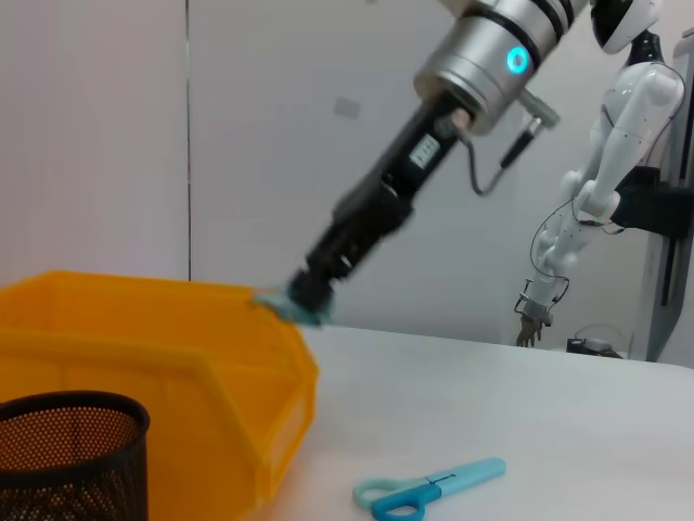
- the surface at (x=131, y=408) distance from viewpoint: 33.1 cm.
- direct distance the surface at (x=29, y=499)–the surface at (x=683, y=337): 198.6 cm.
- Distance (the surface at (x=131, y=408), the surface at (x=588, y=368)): 51.8 cm.
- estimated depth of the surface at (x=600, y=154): 193.6 cm.
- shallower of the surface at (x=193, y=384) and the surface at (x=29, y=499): The surface at (x=29, y=499).
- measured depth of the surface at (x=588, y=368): 69.8 cm.
